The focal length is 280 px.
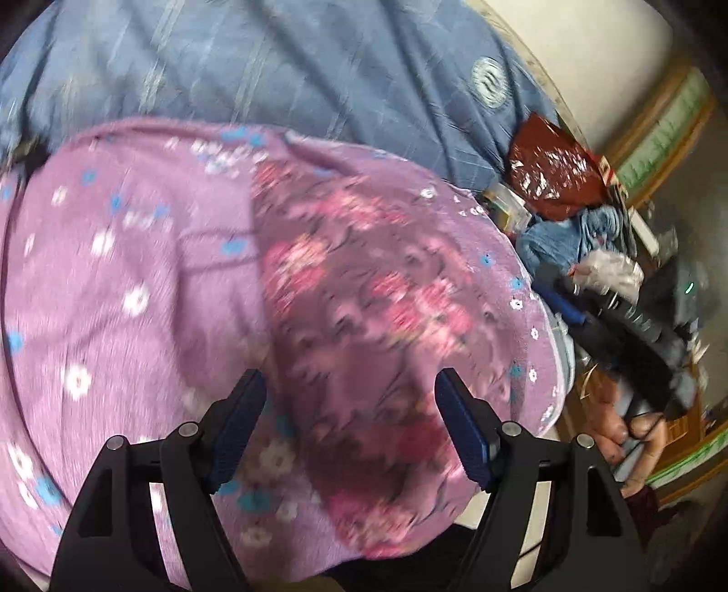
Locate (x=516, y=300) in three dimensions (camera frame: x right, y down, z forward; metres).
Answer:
(0.292, 0.002, 0.433)

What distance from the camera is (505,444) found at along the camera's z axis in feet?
0.212

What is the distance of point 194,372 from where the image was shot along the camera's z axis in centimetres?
15.5

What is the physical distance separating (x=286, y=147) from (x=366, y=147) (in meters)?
0.121

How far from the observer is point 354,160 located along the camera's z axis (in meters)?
0.375

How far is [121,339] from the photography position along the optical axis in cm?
14.1

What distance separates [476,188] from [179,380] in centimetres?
63.1

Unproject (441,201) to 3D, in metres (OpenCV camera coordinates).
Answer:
(0.164, -0.176, 0.468)

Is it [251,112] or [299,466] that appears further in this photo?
[251,112]

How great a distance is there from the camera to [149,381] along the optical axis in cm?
13.8

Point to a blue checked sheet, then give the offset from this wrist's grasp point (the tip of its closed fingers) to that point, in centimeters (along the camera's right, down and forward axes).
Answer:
(273,68), offset (-9.3, -31.4, 11.7)

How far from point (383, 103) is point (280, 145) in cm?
16.6

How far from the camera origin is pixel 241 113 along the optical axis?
0.268m

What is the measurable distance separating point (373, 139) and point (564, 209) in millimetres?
539

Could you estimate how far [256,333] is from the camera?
196 mm

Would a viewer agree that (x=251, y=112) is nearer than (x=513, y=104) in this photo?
Yes

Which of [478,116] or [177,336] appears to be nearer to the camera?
[177,336]

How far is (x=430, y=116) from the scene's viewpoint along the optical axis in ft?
1.255
